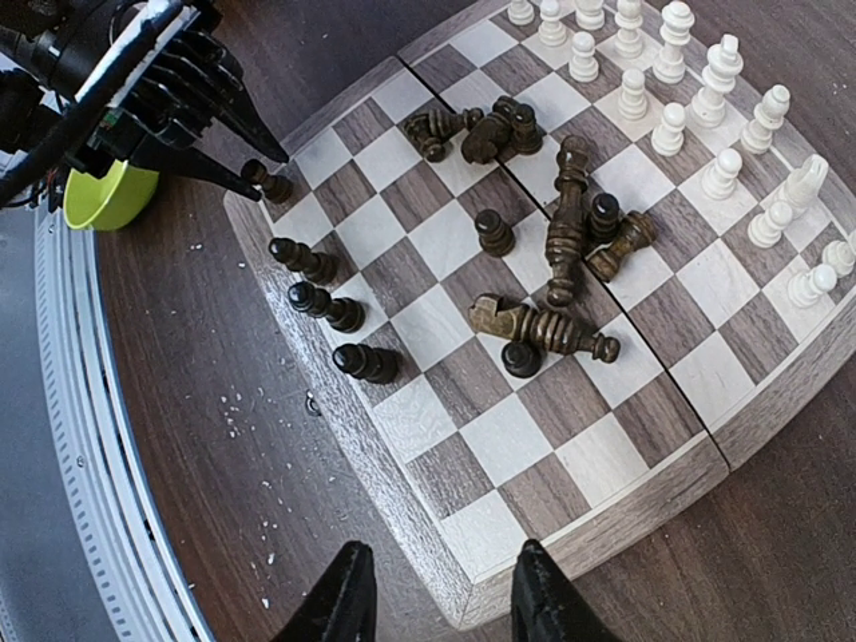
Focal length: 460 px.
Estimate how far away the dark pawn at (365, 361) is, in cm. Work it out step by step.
Real size ≈ 1.3 cm
Endpoints: (362, 378), (368, 347)
Apparent size = √((368 − 362)² + (378 − 347)²) = 32 px
Depth = focal length × real size / apparent size = 460 × 1.3 / 32 = 18.7 cm
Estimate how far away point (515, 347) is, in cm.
17.6
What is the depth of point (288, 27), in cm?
32.7
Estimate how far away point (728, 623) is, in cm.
15.8
